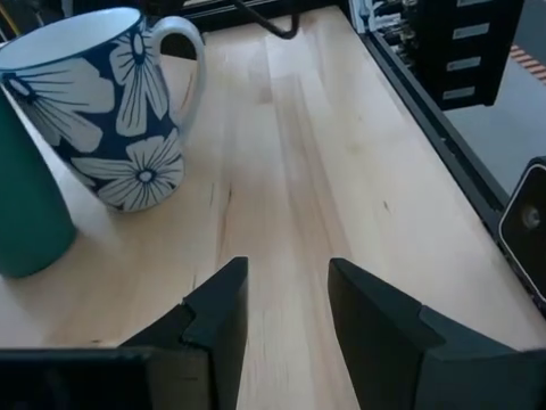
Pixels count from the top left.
Give the two-axis move, ignoring depth, that centers the gripper on the tall glossy blue flower-print mug at (79, 70). I need it in m. Round it. Answer in a sentence. To center the tall glossy blue flower-print mug at (79, 70) on the tool axis, the gripper moves 0.09 metres left and 0.06 metres up.
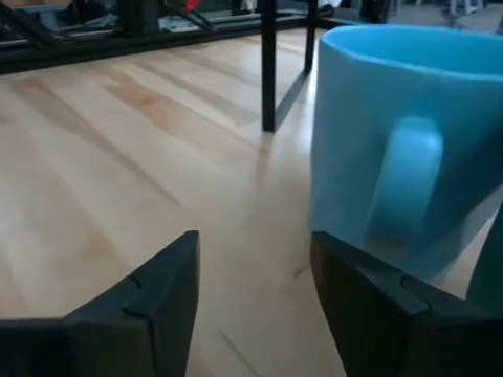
Give the two-axis move, ignoring depth, that centers the gripper on the matte light blue faceted mug at (433, 92). I need it in m. Round it. Answer in a sentence. To center the matte light blue faceted mug at (433, 92) on the tool axis, the gripper moves 0.05 metres right and 0.05 metres up.
